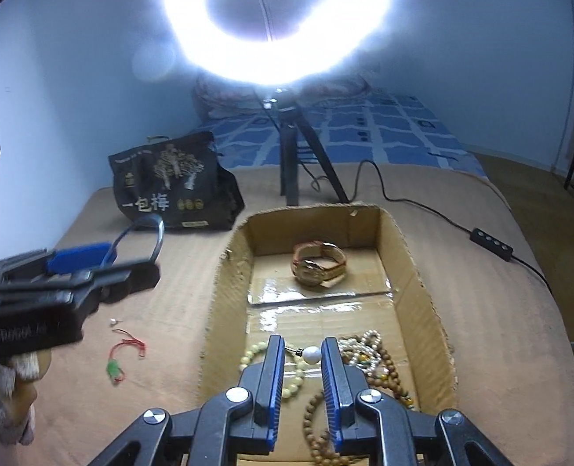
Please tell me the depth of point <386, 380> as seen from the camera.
0.188 m.
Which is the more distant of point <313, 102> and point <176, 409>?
Point <313, 102>.
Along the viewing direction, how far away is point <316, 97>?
1.011 m.
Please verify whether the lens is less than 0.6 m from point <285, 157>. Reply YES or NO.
YES.
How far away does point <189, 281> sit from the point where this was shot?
0.335 m.
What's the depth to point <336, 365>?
0.086 m.
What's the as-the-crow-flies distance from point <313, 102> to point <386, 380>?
1.069 m.
